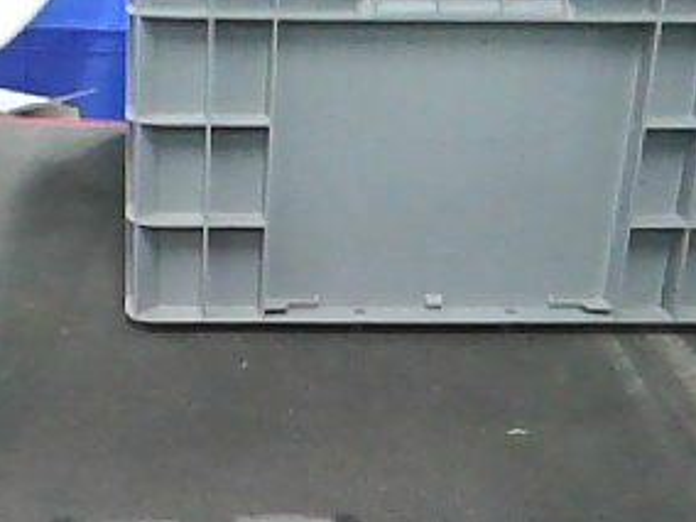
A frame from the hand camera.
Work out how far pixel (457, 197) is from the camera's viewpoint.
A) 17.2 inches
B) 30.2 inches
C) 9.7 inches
B) 30.2 inches
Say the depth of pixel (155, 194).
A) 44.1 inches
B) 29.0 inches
B) 29.0 inches
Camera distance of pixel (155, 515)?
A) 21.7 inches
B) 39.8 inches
A) 21.7 inches
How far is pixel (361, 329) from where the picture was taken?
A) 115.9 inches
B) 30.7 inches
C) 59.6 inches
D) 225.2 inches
B) 30.7 inches
